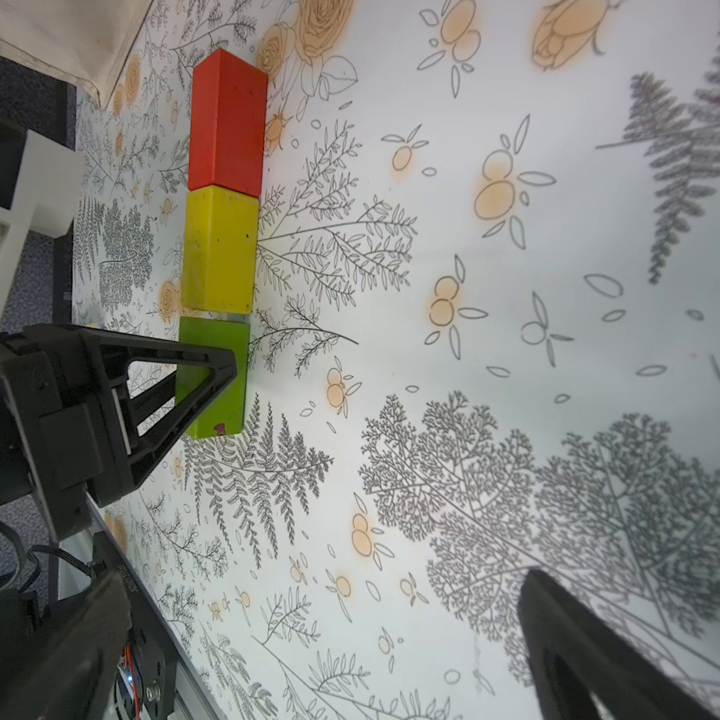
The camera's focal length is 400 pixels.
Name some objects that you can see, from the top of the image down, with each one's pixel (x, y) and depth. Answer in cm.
red block: [229, 93]; 20.3 cm
yellow block: [218, 269]; 21.3 cm

